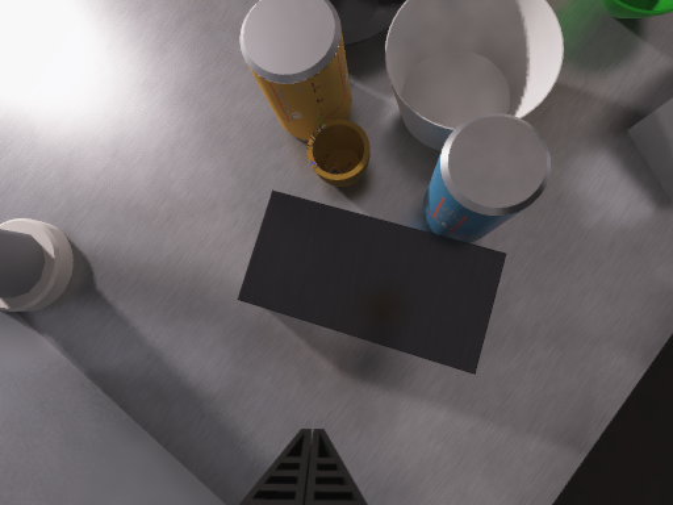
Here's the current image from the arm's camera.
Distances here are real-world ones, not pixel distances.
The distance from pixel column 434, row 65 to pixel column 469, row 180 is 19.2 cm.
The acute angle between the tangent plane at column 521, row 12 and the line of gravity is 10°.
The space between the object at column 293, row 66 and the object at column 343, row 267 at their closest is 6.4 cm.
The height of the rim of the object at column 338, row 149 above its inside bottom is 3.9 cm.
